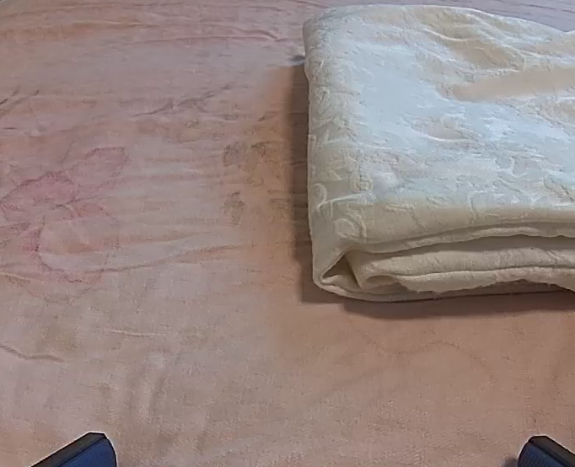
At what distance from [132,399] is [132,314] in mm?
34

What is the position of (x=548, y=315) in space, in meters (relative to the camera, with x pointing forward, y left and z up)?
(0.183, -0.080, -0.024)

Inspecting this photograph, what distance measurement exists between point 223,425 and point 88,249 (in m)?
0.096

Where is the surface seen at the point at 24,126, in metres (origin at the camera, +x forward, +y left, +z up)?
(0.313, 0.139, 0.059)

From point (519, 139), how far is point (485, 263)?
0.071 m

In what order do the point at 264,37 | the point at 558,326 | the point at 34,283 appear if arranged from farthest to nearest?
the point at 264,37
the point at 34,283
the point at 558,326

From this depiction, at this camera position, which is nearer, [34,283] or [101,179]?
[34,283]

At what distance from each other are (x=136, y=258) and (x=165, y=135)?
3.82 inches

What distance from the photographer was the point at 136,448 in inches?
5.83

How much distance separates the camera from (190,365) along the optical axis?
0.171m

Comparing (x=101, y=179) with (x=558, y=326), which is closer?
(x=558, y=326)

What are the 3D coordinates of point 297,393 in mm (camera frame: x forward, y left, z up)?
(162, -2, -41)

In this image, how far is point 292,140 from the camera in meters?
0.282

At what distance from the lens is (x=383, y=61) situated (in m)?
0.280

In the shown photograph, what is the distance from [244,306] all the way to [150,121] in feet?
0.489

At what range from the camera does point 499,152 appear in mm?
212

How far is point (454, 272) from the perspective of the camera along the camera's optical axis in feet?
0.585

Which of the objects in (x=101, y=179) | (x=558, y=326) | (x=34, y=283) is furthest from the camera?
(x=101, y=179)

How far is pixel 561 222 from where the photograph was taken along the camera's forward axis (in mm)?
175

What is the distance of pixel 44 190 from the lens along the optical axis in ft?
0.839

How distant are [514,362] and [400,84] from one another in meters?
0.139

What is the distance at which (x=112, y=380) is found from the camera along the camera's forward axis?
0.168m
